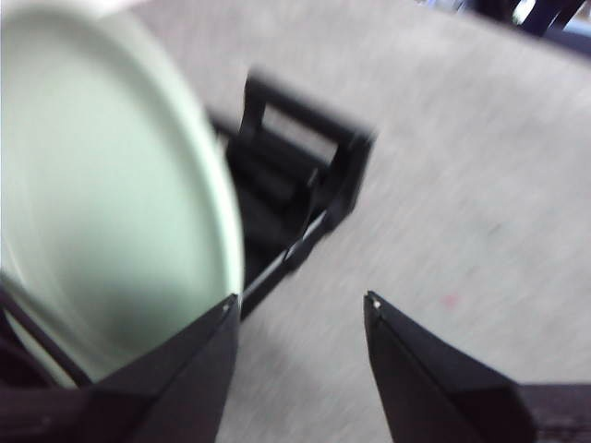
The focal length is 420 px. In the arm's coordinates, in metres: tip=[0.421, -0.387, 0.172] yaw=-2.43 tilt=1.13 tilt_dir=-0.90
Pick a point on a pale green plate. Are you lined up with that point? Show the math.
Pale green plate: at (122, 231)
Going straight down, the gripper lands: below the picture
Error right in the picture: about -0.084 m
Error up in the picture: about 0.066 m
Picture right, in the arm's axes = (cos(yaw), sin(yaw)) = (cos(-2.43), sin(-2.43)) = (-0.757, -0.653)
Picture up, in the arm's axes = (-sin(yaw), cos(yaw)) = (0.653, -0.757)
Move = error right * picture right + error up * picture up = -0.084 * (-0.757, -0.653) + 0.066 * (0.653, -0.757) = (0.107, 0.005) m
Goal = tip + move = (0.421, -0.387) + (0.107, 0.005) = (0.528, -0.382) m
Distance to move = sqrt(0.107^2 + 0.005^2) = 0.107 m
Lined up (within 0.02 m)? 0.107 >= 0.02, so no
